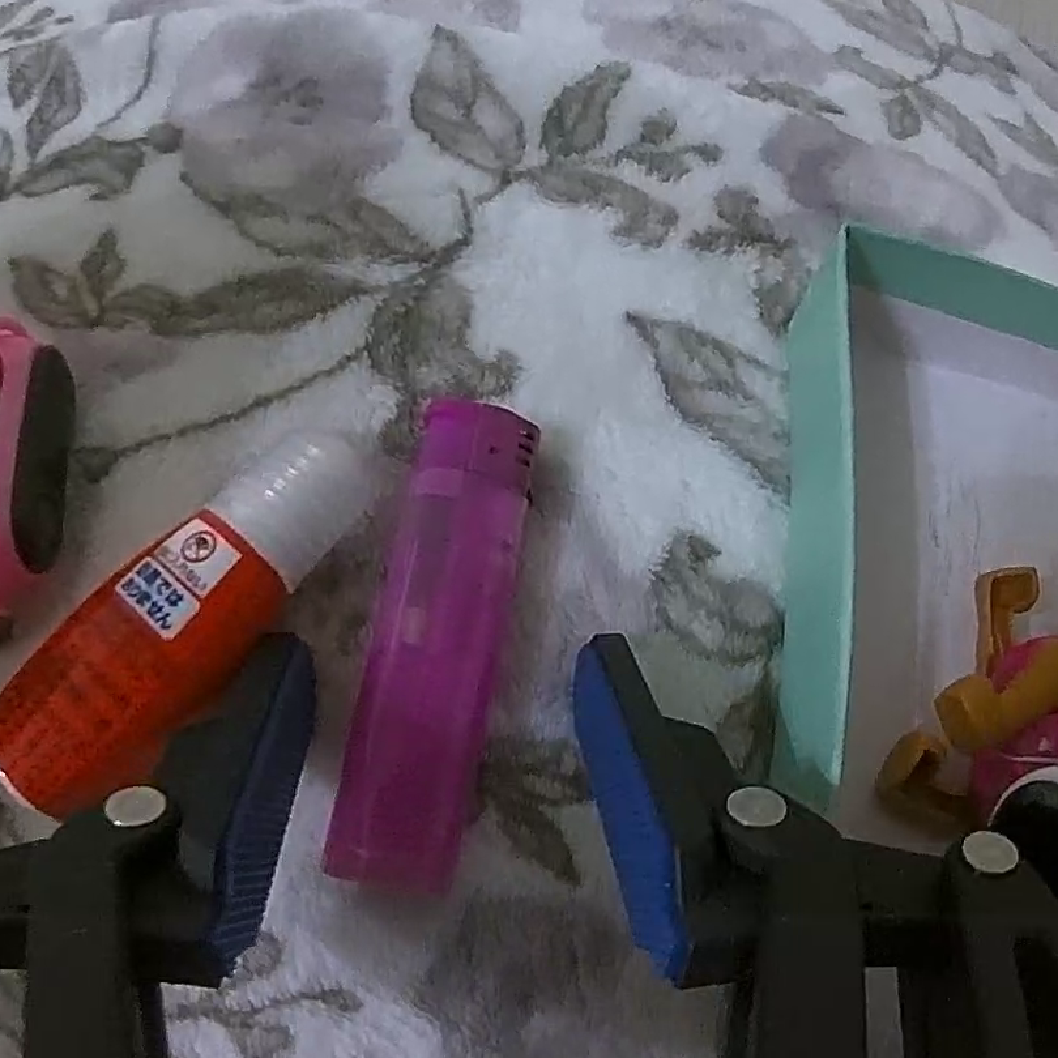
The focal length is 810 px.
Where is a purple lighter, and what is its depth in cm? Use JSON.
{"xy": [410, 766], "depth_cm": 11.0}
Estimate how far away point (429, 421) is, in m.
0.138
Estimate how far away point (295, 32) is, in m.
0.197
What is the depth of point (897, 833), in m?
0.106
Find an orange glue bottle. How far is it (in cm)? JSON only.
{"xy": [149, 647], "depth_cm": 10.7}
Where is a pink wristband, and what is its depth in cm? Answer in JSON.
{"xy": [18, 524], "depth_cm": 11.9}
